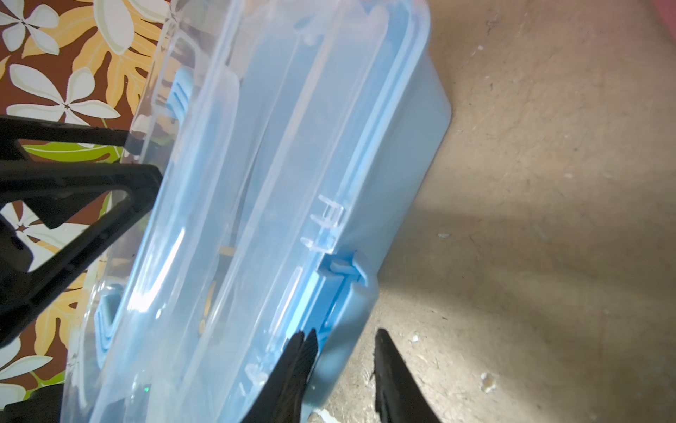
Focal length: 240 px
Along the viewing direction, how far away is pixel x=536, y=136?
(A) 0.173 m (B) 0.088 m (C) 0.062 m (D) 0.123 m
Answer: (D)
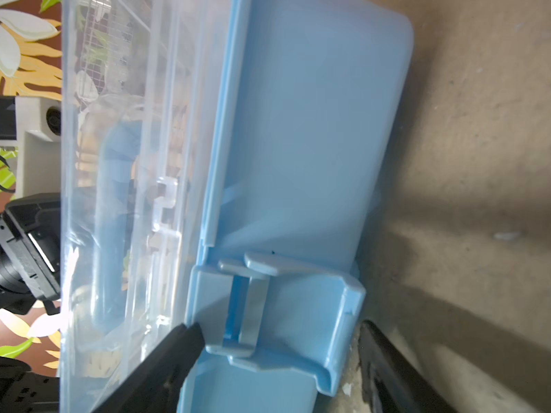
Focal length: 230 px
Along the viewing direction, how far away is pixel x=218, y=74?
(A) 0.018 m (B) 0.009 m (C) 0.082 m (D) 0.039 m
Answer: (C)
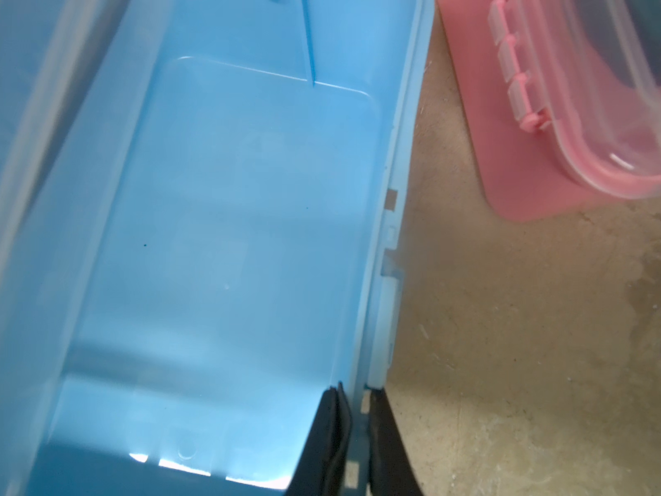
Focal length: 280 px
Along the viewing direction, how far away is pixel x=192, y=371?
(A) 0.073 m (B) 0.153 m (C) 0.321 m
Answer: (B)
